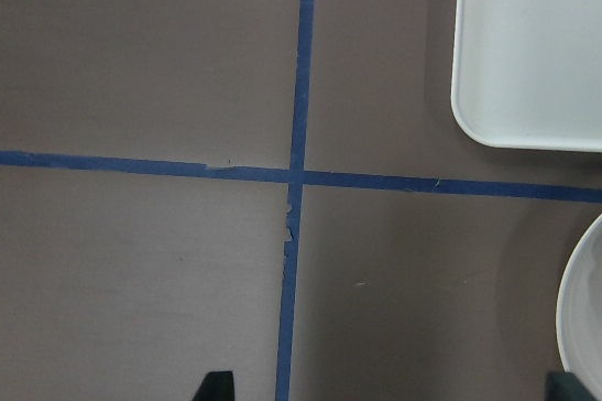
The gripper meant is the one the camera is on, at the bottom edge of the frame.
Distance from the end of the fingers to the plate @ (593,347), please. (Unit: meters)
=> 0.262 meters
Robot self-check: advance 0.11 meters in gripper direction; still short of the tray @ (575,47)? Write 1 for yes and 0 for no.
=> 1
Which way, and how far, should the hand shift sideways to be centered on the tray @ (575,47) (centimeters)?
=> right by 14.4 centimeters
